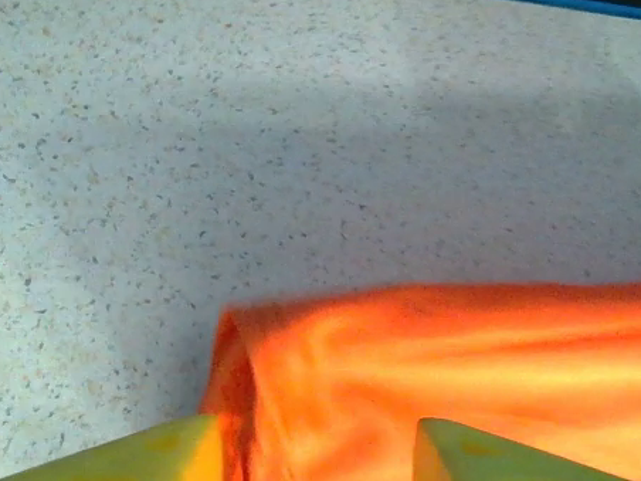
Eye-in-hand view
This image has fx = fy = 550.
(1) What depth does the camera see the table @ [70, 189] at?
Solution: 29 cm
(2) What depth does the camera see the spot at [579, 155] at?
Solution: 42 cm
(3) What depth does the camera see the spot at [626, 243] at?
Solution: 42 cm
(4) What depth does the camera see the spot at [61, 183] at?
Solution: 29 cm
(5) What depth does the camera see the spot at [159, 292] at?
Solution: 30 cm
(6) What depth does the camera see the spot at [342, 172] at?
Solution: 35 cm
